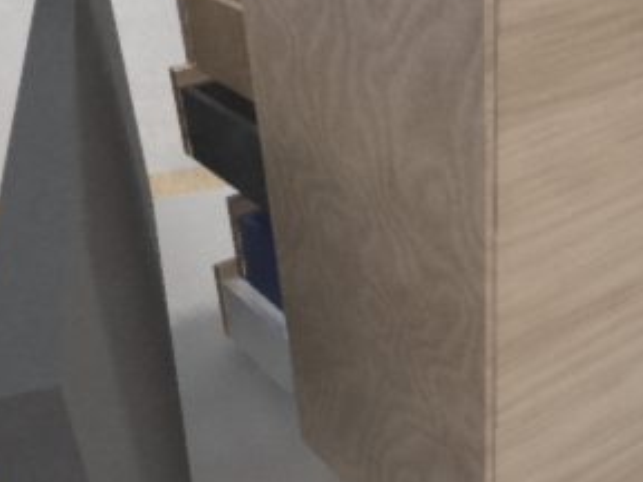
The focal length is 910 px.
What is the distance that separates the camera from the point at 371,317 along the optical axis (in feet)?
1.897

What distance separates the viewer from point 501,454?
51.4cm

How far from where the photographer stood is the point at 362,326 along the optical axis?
23.38 inches

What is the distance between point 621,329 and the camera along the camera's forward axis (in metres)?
0.534

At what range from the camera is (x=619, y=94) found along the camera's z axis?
0.450 metres
